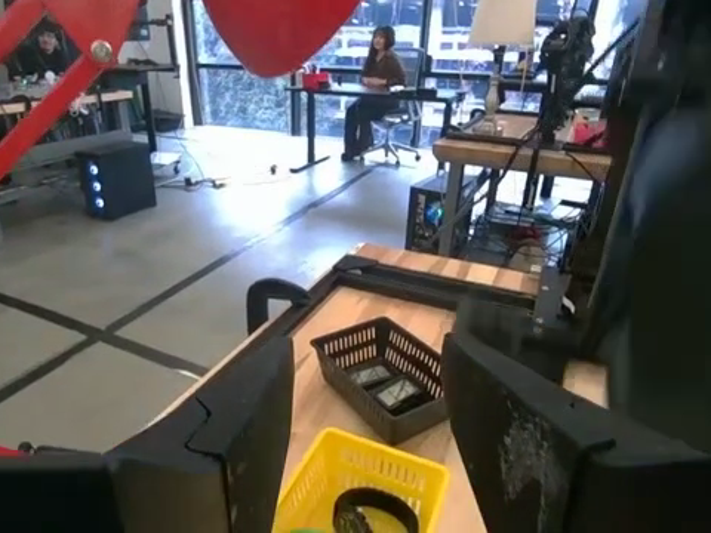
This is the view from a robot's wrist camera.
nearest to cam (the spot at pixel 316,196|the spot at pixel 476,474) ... the spot at pixel 476,474
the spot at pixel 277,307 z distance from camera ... 0.74 metres
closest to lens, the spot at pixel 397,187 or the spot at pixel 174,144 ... the spot at pixel 397,187
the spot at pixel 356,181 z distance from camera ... 4.49 metres
